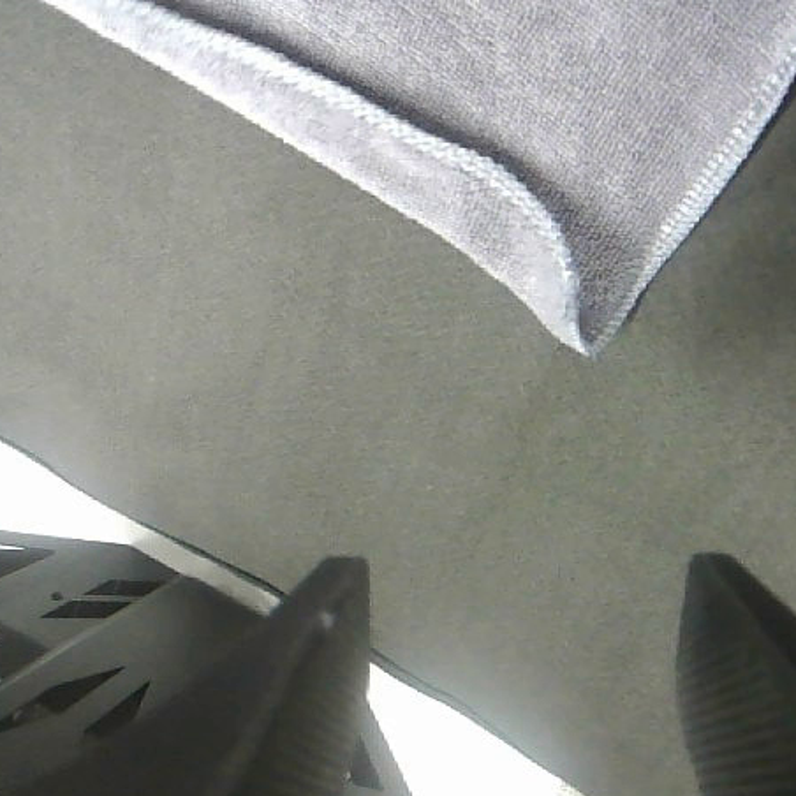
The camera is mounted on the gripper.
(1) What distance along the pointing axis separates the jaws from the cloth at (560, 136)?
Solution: 0.100 meters.
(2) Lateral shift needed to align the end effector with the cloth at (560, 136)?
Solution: Right by 0.010 meters.
